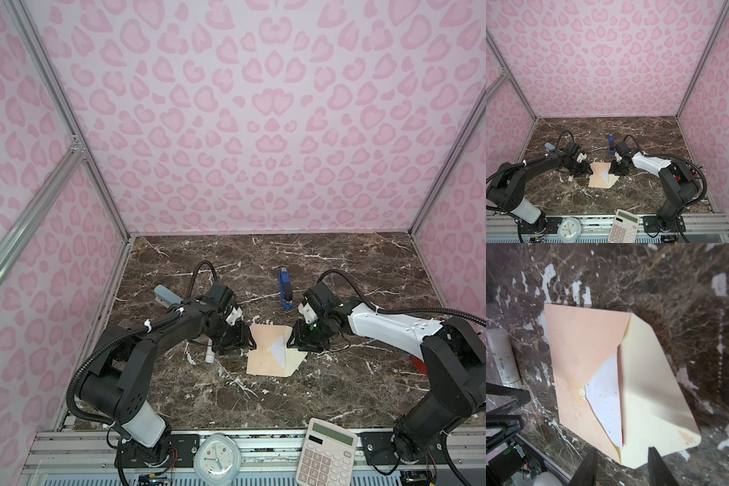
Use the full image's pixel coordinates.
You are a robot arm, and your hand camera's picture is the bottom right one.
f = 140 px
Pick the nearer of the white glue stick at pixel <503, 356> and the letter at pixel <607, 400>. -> the letter
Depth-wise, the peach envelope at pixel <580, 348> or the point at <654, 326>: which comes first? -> the point at <654, 326>
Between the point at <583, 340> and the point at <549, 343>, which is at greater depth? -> the point at <549, 343>
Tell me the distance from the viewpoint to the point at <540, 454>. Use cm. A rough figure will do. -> 35 centimetres
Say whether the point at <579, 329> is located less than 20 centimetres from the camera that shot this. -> yes
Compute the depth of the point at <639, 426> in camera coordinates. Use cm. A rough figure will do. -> 13 centimetres
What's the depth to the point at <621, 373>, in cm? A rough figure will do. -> 12 centimetres
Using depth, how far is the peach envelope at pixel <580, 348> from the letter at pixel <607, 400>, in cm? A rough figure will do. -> 6 centimetres
